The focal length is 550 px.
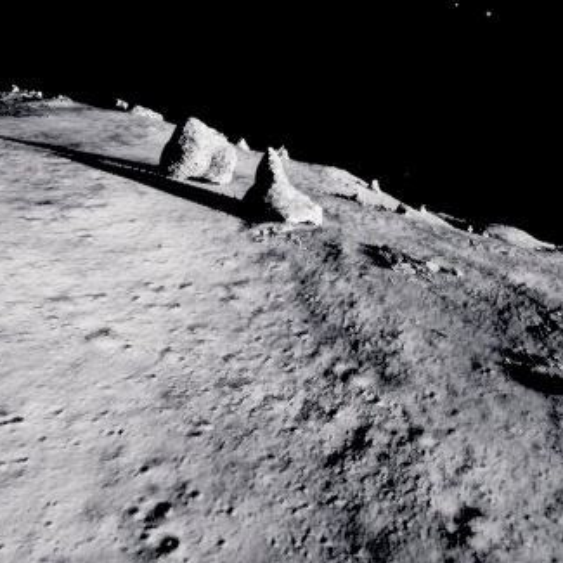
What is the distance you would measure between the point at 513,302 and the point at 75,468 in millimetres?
33972

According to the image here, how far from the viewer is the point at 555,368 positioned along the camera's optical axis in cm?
3279

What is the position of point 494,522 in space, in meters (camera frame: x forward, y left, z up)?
(19.62, -6.68, -7.49)

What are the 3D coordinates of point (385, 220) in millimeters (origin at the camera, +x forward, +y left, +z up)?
(59592, -10834, 6700)

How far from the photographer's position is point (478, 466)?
22685 millimetres

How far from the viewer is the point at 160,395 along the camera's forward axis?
21.0m

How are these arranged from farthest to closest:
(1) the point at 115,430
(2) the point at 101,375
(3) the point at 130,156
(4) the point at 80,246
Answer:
1. (3) the point at 130,156
2. (4) the point at 80,246
3. (2) the point at 101,375
4. (1) the point at 115,430

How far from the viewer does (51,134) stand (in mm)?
71785

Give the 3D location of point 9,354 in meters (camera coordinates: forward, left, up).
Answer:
(19.56, 9.72, -2.53)

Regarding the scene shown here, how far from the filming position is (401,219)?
6487cm

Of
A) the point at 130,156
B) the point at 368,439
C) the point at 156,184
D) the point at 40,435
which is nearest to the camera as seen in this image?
the point at 40,435

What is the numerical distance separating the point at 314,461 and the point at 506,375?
15.2 metres

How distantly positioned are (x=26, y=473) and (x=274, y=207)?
33.3 metres

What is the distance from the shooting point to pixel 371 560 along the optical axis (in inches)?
640

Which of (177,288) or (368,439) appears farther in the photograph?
(177,288)

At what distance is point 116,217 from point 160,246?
4719 millimetres

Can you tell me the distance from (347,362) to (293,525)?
503 inches

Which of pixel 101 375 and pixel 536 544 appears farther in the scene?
pixel 101 375

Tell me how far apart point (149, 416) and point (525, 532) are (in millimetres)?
12537

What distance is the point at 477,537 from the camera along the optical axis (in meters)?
18.6

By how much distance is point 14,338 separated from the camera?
2064 centimetres

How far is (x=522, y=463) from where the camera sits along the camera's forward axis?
23.7 m

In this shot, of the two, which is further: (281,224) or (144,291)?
(281,224)
